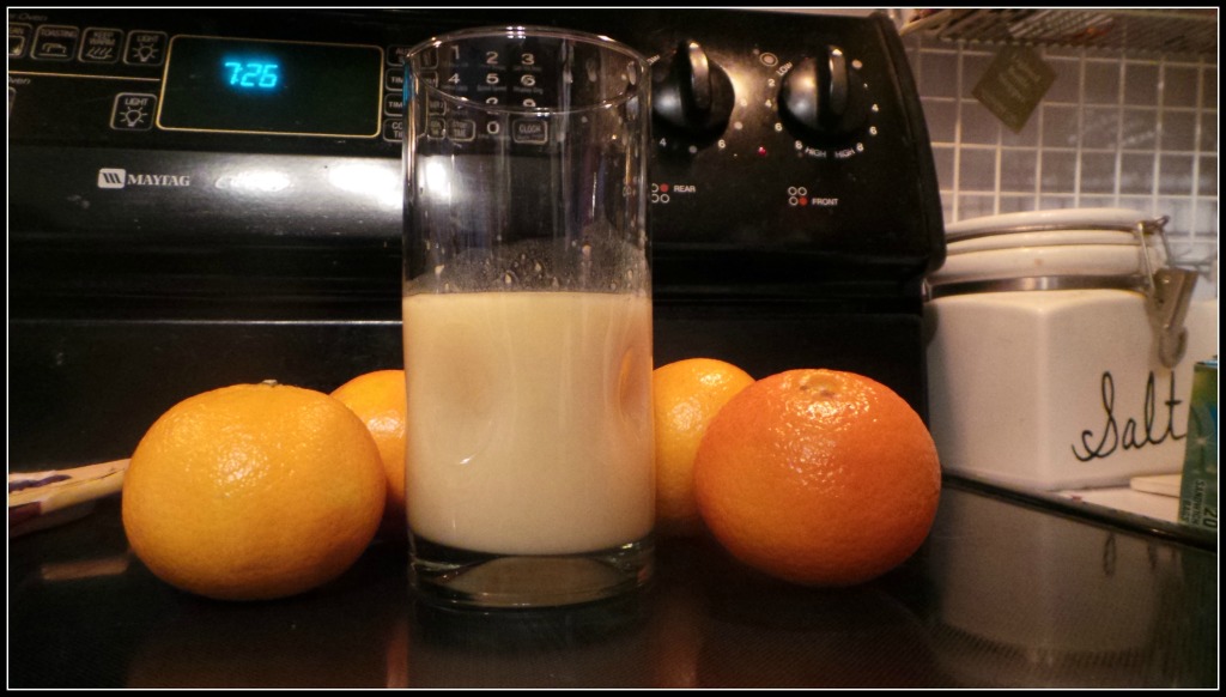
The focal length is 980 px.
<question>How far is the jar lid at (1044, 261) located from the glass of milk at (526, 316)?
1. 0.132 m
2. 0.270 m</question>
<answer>2</answer>
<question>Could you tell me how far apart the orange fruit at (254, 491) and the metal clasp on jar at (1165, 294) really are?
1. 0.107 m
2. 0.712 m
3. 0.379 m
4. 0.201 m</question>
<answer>3</answer>
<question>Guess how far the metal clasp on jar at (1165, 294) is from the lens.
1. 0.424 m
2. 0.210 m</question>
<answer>1</answer>
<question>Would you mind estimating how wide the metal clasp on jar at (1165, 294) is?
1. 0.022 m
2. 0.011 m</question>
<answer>1</answer>
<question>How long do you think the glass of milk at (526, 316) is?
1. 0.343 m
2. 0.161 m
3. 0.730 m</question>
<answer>2</answer>
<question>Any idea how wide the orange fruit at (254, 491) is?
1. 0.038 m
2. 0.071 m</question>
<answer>2</answer>
